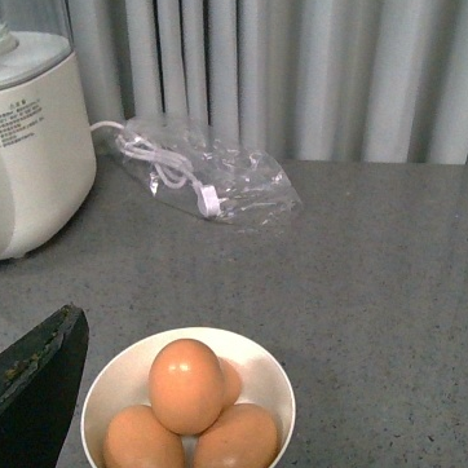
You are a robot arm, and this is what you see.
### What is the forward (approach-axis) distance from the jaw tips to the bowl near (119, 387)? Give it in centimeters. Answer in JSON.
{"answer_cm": 13.7}

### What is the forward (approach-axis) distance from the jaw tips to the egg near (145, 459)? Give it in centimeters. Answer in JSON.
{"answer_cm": 8.8}

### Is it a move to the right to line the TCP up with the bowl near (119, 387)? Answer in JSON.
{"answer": false}

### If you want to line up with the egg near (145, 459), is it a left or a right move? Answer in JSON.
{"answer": "left"}

